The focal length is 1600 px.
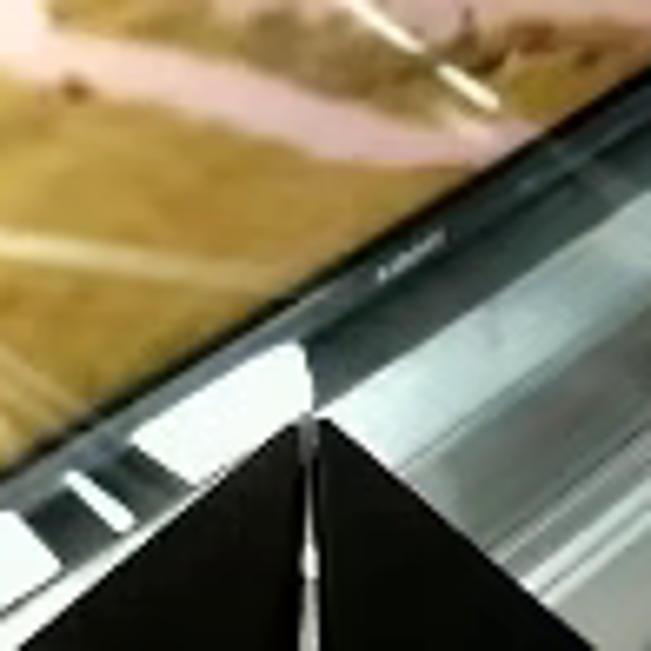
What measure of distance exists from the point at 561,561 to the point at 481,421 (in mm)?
61

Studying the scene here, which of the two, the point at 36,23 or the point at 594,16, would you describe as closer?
the point at 36,23

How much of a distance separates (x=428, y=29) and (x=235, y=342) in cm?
10.7

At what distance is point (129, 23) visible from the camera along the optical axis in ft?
1.285

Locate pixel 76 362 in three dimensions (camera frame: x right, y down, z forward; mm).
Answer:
(-66, 10, 424)

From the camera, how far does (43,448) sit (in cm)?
42.7

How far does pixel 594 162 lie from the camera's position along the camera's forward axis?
52.9 centimetres

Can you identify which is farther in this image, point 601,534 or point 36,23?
point 601,534

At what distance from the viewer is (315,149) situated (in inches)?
17.76

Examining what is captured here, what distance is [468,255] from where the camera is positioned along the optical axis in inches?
19.82

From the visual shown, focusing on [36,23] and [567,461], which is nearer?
[36,23]

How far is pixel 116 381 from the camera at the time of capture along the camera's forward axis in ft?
1.430

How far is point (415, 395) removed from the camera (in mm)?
486

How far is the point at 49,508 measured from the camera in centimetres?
43.2

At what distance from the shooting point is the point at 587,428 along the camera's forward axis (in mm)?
561

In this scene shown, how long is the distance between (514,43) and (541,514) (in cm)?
16.3

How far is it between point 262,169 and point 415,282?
76mm

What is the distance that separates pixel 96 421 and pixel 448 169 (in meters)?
0.136

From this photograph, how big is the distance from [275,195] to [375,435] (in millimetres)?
81

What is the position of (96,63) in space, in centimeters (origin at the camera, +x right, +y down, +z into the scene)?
(-5.6, -6.5, 39.0)

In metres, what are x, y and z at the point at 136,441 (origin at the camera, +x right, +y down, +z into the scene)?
(-0.053, 0.032, 0.445)
